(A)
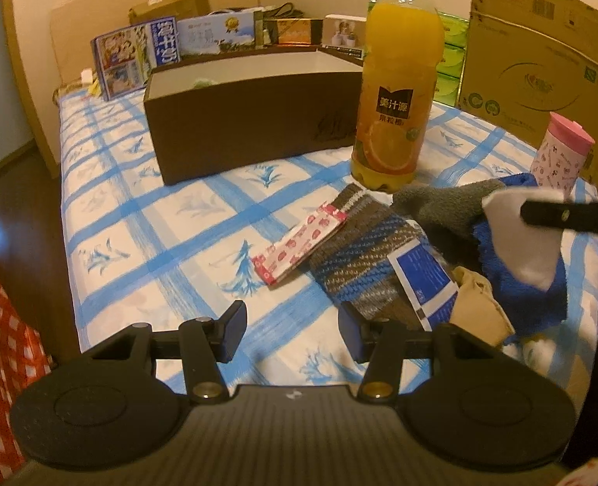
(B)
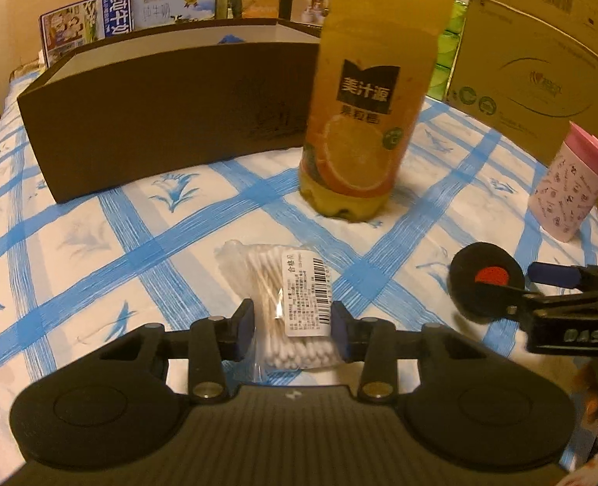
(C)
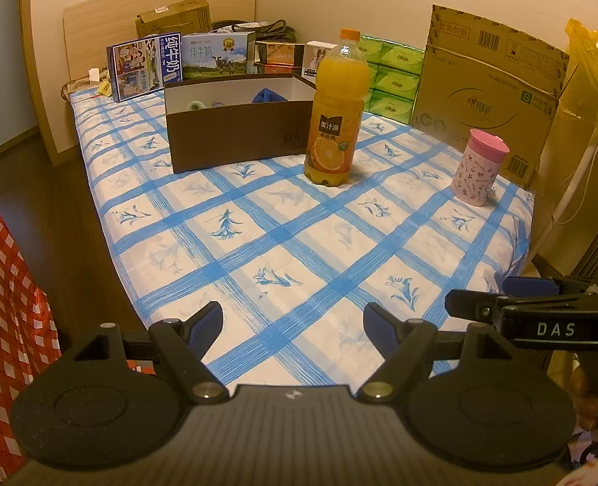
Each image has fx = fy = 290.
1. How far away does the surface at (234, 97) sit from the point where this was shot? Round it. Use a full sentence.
Measured from the camera, the surface at (234, 97) is 0.66 metres away.
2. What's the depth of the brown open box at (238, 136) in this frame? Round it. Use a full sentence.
The depth of the brown open box at (238, 136) is 0.49 metres.
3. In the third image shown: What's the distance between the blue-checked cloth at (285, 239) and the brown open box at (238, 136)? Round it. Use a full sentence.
The Euclidean distance from the blue-checked cloth at (285, 239) to the brown open box at (238, 136) measures 0.23 metres.
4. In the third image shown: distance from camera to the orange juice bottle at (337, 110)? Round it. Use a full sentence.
The orange juice bottle at (337, 110) has a depth from the camera of 0.42 metres.
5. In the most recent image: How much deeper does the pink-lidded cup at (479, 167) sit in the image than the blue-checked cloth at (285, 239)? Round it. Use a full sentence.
The camera's distance to the pink-lidded cup at (479, 167) is greater than its distance to the blue-checked cloth at (285, 239) by 0.07 metres.
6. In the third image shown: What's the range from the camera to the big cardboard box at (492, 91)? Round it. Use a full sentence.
Measured from the camera, the big cardboard box at (492, 91) is 0.55 metres away.
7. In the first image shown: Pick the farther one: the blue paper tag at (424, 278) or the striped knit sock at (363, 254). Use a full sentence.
Of the two, the blue paper tag at (424, 278) and the striped knit sock at (363, 254), the farther is the striped knit sock.
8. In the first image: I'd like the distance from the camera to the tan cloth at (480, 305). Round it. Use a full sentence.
The tan cloth at (480, 305) is at a depth of 0.18 metres.
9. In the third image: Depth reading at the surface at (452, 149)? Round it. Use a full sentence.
Along the camera's viewing axis, the surface at (452, 149) is 0.70 metres out.
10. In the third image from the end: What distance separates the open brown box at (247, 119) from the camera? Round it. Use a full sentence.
The depth at the open brown box at (247, 119) is 0.32 metres.
